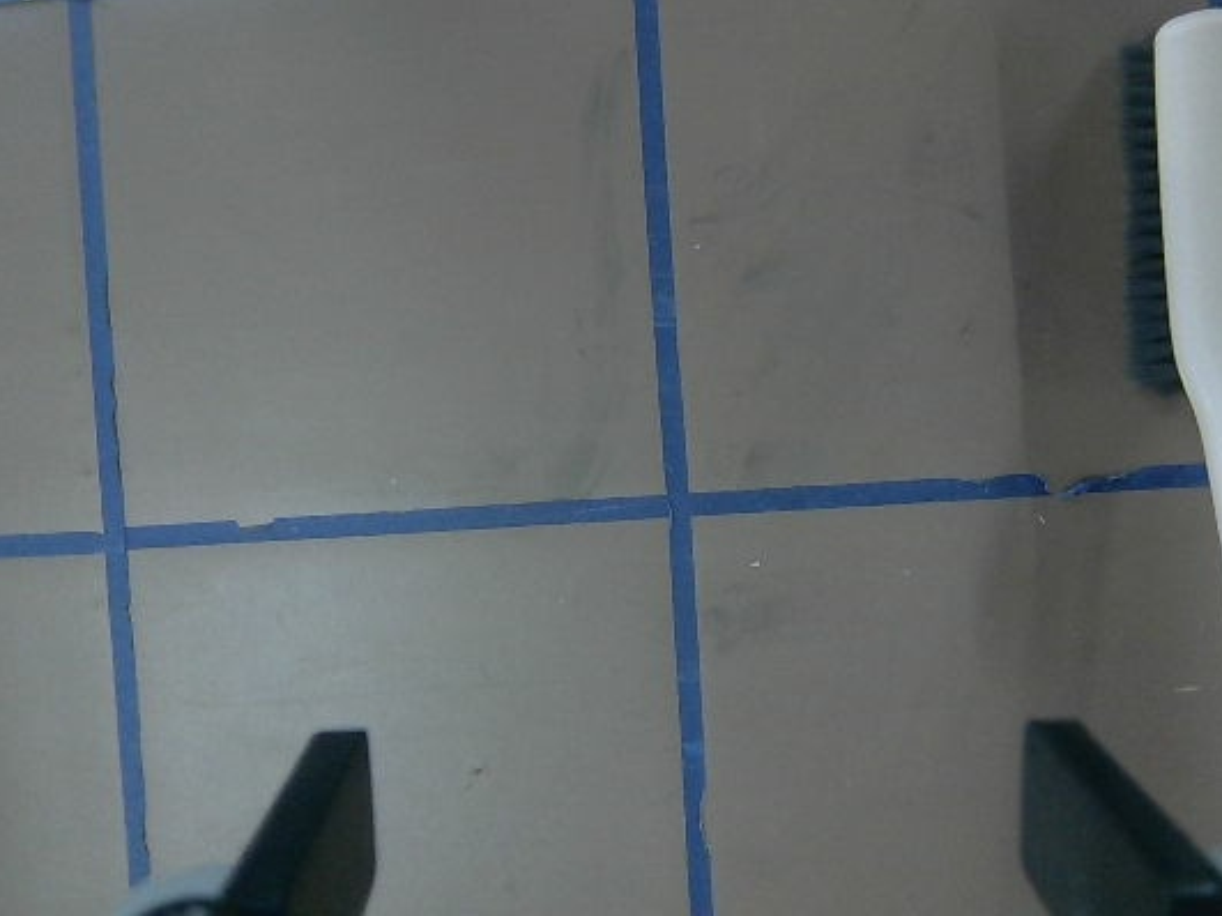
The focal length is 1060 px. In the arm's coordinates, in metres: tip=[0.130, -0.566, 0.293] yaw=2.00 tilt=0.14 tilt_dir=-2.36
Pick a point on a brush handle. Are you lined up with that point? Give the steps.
Brush handle: at (1209, 51)
Going straight down, the gripper lands at: (677, 525)
Gap right in the image ~ 0.197 m
Gap up in the image ~ 0.178 m
Image right, in the arm's axes = (cos(yaw), sin(yaw)) = (cos(2.00), sin(2.00)) = (-0.416, 0.909)
Image up, in the arm's axes = (-sin(yaw), cos(yaw)) = (-0.909, -0.416)
Move = gap right * image right + gap up * image up = 0.197 * (-0.416, 0.909) + 0.178 * (-0.909, -0.416) = (-0.244, 0.105) m
Target = tip + move = (0.130, -0.566) + (-0.244, 0.105) = (-0.114, -0.461) m
Distance to move = sqrt((-0.244)**2 + 0.105**2) = 0.266 m
Lined up (within 0.02 m)? 0.266 >= 0.02, so no
